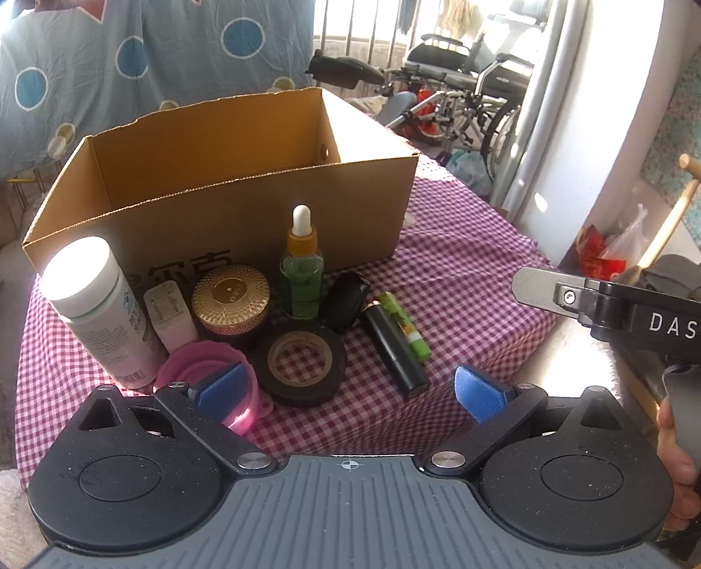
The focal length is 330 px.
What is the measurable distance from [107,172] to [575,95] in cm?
120.3

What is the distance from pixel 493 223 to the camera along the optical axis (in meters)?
0.370

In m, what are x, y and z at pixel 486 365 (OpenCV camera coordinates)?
(0.111, 0.063, 0.251)

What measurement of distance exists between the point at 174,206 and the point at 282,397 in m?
0.133

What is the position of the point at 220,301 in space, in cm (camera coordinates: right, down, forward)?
(-8.4, 0.8, 19.9)

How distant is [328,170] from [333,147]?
172 millimetres

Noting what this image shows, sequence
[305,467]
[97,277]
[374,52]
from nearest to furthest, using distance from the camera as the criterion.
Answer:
[305,467] → [97,277] → [374,52]

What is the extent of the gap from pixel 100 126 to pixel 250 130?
1291 mm

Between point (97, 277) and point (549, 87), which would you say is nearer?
point (97, 277)

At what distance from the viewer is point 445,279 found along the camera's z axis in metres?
0.290

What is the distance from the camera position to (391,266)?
299 millimetres

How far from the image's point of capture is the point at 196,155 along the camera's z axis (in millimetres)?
330

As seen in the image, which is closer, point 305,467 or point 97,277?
point 305,467

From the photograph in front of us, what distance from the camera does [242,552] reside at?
0.036 m

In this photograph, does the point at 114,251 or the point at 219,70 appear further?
the point at 219,70

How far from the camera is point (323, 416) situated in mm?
197

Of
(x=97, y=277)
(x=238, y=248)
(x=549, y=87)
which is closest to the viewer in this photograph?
(x=97, y=277)

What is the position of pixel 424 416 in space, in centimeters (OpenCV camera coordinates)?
(5.5, 9.7, 23.2)

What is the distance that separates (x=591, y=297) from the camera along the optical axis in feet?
0.342

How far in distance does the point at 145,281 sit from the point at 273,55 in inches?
57.71

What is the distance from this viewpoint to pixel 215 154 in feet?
1.121

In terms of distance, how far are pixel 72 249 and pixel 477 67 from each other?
1.745 meters

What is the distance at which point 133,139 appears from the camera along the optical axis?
0.908 ft
